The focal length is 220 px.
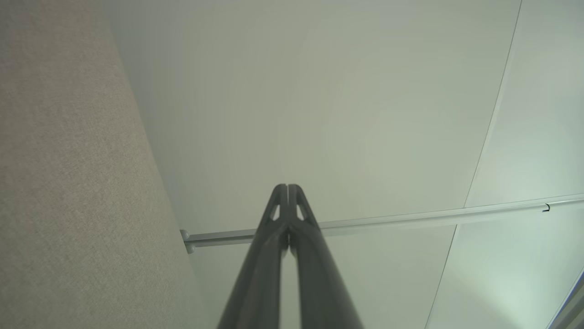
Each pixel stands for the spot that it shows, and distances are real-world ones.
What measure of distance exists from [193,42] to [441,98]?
702 mm

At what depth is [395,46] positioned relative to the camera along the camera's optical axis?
578mm

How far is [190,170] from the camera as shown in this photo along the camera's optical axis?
672 mm

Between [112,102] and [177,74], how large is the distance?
329 millimetres

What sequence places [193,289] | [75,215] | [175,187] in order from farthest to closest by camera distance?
[175,187], [193,289], [75,215]

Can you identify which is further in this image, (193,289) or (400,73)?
(400,73)

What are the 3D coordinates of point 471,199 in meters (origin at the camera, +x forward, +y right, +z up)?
(0.809, 0.668, -0.095)

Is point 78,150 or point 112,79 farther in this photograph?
point 112,79

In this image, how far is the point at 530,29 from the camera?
0.578 metres

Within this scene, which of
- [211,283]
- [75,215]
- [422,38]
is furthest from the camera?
[211,283]

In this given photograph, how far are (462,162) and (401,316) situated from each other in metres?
0.815

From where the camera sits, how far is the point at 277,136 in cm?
65.7

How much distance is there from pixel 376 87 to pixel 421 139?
0.770 ft

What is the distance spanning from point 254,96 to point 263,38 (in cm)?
14.2

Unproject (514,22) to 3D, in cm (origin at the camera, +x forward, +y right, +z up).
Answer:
(56.8, 61.4, 41.9)

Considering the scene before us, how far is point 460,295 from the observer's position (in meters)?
1.039

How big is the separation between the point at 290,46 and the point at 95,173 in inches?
19.89

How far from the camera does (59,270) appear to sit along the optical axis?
0.177m

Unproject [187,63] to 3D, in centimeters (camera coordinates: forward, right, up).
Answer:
(55.5, -26.2, 28.0)

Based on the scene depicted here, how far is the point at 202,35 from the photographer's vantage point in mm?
534

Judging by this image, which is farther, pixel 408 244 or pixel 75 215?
pixel 408 244

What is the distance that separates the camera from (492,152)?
0.734m

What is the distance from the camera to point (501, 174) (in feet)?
2.536
